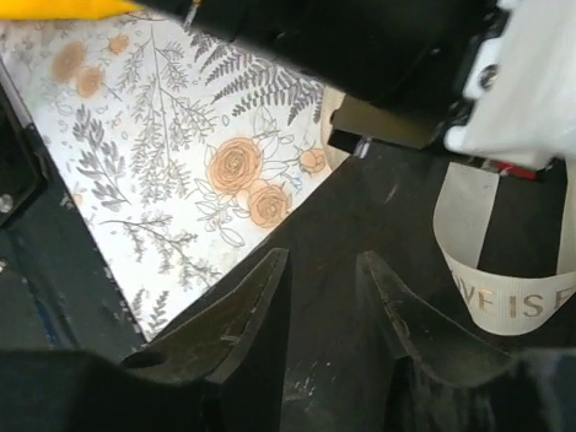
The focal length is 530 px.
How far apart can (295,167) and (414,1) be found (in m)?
0.212

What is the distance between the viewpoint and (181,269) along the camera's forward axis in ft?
1.137

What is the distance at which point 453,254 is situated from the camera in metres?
0.226

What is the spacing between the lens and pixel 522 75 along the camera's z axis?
3.59 inches

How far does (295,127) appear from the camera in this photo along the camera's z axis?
0.336m

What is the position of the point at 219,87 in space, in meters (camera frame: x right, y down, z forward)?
(-0.048, -0.090, 0.375)

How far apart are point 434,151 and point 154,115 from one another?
309 mm

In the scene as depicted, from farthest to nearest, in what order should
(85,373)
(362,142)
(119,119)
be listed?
(119,119), (362,142), (85,373)

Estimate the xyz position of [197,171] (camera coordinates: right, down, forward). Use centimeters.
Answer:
(-6.1, -3.0, 36.3)

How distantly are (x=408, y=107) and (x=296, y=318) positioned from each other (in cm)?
15.4

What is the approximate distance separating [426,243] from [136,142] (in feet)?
0.789

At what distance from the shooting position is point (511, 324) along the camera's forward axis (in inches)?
7.85

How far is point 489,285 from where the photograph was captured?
202 millimetres

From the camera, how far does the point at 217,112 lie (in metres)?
0.369

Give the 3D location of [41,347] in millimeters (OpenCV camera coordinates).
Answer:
(-168, 90, 378)

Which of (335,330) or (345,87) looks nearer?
(345,87)

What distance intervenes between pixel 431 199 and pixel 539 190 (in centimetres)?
5.0

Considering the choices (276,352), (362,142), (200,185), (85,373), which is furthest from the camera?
(200,185)

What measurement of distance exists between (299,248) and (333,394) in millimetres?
74

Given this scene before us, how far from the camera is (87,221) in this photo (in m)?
0.396

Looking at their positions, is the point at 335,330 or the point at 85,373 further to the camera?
the point at 335,330

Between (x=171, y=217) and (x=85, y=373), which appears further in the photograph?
(x=171, y=217)

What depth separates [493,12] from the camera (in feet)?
0.369
